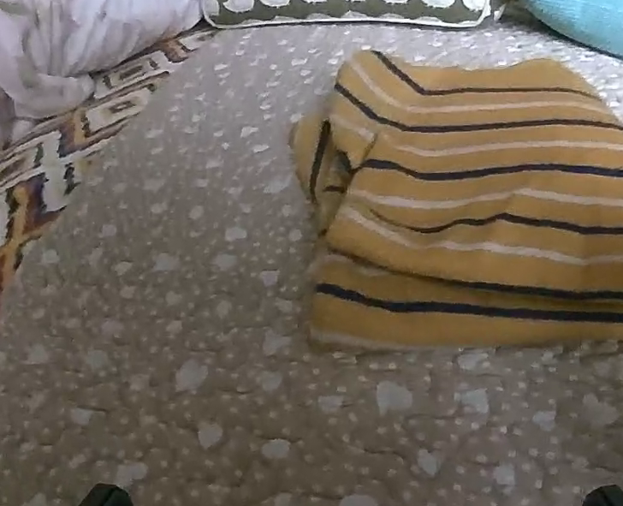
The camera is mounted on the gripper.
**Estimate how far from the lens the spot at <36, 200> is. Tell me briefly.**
I'd estimate 406 mm.

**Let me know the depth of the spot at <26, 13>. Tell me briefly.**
Somewhere near 450 mm.

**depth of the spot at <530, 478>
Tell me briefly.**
Looks like 185 mm.

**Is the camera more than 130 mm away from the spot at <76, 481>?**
yes

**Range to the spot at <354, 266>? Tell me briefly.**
250 mm, roughly.

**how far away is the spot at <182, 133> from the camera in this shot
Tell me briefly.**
About 451 mm from the camera.

